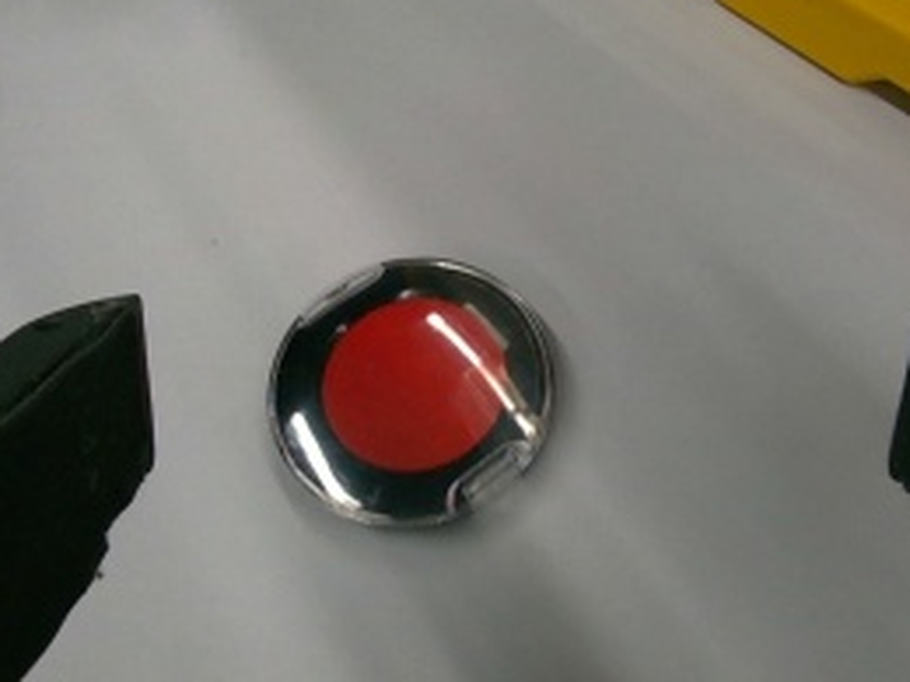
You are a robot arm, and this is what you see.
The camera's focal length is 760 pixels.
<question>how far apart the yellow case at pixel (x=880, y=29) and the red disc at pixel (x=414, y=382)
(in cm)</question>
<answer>14.6 cm</answer>
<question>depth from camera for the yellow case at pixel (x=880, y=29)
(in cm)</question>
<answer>19.1 cm</answer>
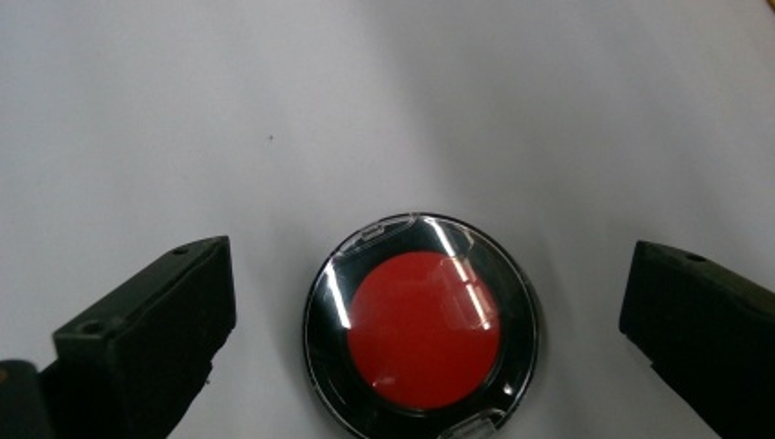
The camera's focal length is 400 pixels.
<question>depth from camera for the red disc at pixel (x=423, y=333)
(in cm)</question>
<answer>10.6 cm</answer>
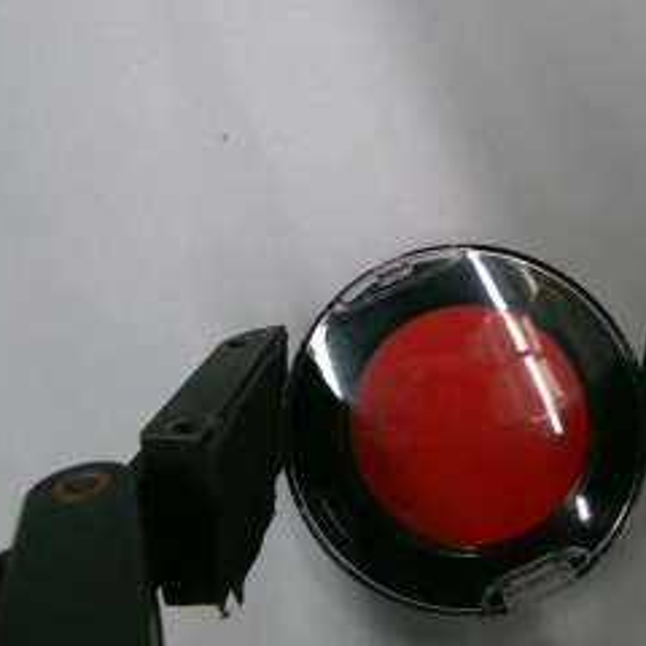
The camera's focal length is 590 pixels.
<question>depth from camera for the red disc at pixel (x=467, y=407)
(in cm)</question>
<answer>8.3 cm</answer>
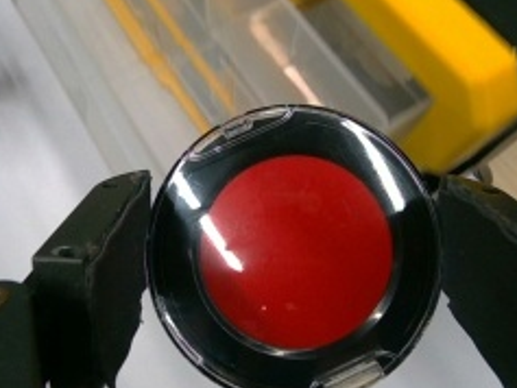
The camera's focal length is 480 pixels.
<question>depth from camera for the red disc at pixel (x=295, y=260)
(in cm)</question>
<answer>8.2 cm</answer>
